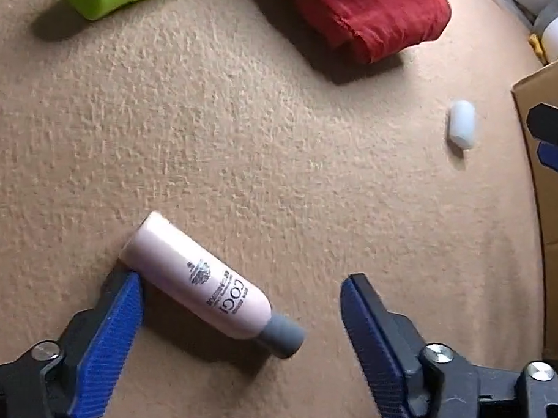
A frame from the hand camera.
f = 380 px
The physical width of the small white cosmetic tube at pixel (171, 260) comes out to 0.02 m.
